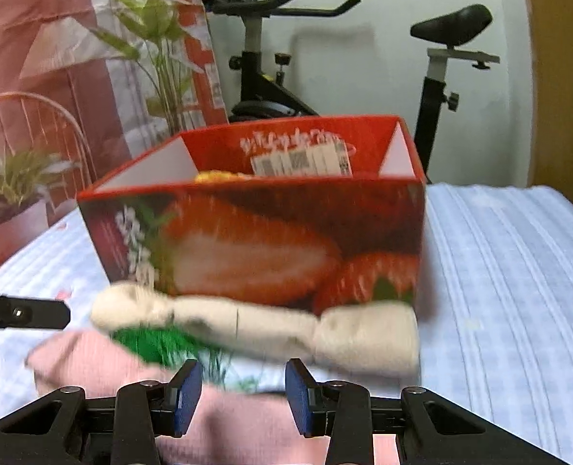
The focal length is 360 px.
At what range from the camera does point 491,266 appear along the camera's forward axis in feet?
1.10

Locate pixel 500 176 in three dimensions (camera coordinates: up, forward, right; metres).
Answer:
(0.225, 1.138, 0.775)

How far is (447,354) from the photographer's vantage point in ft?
0.80

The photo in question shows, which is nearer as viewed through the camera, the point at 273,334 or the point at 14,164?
the point at 273,334

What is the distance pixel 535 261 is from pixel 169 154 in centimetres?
46.4

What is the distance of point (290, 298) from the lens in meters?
0.30

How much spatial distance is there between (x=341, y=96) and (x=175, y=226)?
1.16m

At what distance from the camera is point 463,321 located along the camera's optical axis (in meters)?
0.27

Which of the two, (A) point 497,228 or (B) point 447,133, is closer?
(A) point 497,228

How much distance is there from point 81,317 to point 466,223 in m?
0.47

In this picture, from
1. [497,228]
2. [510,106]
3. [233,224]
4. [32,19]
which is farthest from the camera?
[510,106]

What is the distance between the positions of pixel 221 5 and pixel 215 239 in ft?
2.77

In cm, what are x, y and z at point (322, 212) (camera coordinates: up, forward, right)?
(1.4, 25.1, 2.5)

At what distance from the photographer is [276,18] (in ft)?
4.10

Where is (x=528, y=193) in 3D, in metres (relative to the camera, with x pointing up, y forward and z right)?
(0.079, 0.502, 0.403)

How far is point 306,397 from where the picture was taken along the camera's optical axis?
0.09 meters

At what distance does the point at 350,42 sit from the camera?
1.18 meters

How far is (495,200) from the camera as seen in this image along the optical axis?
1.566ft

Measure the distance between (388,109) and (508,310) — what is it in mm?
1095

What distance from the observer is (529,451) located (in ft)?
0.17

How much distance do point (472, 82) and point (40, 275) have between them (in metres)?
1.30

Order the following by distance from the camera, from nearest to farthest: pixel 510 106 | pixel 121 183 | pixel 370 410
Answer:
pixel 370 410, pixel 121 183, pixel 510 106

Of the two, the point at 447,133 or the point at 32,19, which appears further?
the point at 447,133
